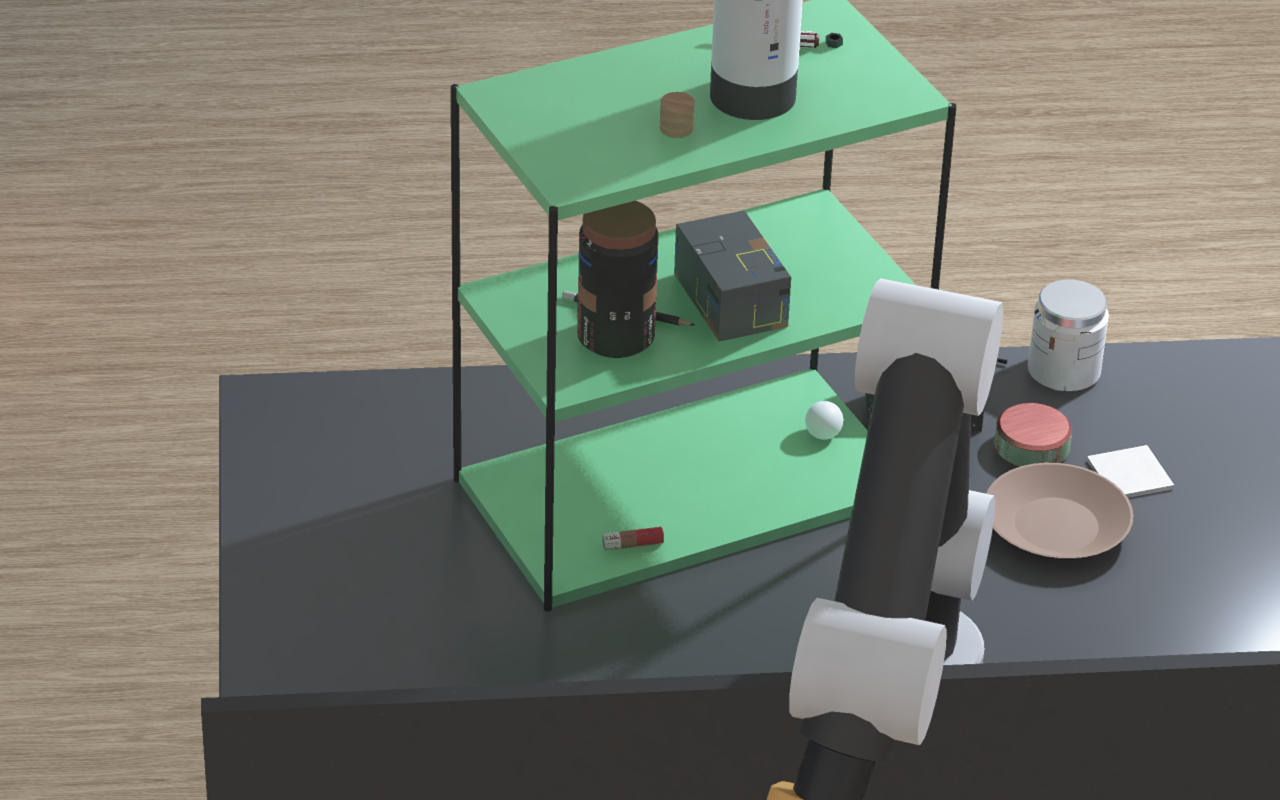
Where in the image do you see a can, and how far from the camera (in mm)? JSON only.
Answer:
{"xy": [1032, 435], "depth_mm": 3953}

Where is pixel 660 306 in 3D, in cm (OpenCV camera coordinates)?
(2.2, -9.9, 373.5)

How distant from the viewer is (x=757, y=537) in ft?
12.590

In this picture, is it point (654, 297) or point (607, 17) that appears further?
point (607, 17)

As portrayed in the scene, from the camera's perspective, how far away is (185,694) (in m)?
4.573

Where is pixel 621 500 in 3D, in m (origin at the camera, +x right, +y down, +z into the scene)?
(-0.020, 0.110, 3.874)

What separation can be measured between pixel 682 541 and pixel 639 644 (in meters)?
0.157

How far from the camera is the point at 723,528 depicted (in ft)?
12.601

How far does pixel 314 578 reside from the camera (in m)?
3.782

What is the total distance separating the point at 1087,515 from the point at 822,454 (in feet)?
0.989

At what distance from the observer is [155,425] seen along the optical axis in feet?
16.436

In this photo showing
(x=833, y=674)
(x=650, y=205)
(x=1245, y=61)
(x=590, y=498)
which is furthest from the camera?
(x=1245, y=61)

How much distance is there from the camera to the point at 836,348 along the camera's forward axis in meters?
5.195

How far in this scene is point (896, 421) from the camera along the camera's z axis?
10.648 feet

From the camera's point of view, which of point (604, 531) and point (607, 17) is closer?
point (604, 531)

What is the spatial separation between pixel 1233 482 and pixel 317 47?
230.2cm

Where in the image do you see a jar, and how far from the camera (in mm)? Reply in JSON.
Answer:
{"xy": [617, 280], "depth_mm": 3593}

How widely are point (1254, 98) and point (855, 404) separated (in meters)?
1.934

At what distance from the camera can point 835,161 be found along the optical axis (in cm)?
558.0
